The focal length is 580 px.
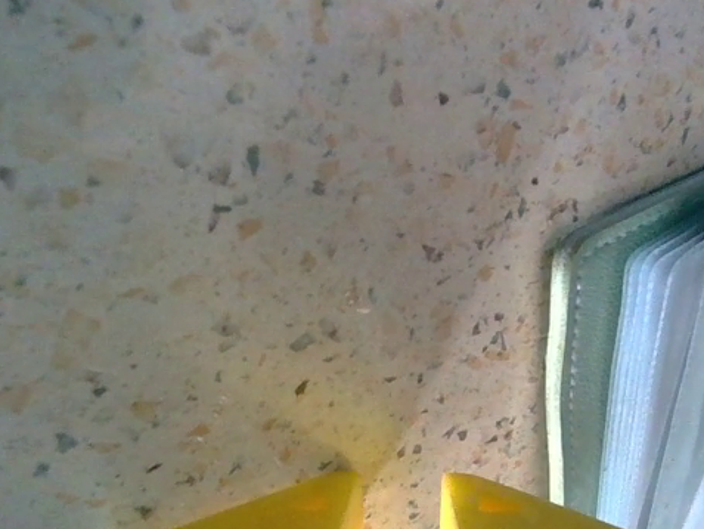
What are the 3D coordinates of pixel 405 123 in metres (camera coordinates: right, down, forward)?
(0.007, -0.017, 0.072)

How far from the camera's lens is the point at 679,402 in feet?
0.388

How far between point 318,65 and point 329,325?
0.033 m

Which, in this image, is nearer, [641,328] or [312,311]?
[312,311]

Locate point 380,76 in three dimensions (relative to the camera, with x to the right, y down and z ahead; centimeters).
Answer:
(0.3, -2.2, 6.8)

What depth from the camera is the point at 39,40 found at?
0.051 metres

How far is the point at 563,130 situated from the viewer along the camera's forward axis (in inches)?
3.36

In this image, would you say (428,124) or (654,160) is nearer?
(428,124)

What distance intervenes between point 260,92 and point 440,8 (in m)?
0.024

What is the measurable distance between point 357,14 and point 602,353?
2.90 inches

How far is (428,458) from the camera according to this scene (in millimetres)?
98

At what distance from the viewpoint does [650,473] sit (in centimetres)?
12.2

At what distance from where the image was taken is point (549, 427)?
109 millimetres

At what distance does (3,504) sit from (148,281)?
0.097ft

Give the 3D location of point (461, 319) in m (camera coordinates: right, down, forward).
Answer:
(0.017, 0.009, 0.089)

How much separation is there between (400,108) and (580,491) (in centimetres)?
8.9

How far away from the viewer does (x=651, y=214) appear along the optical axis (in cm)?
9.9

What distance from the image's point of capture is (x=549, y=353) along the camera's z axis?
10.3cm

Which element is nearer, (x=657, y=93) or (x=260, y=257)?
(x=260, y=257)

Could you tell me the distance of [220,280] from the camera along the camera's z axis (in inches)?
2.64
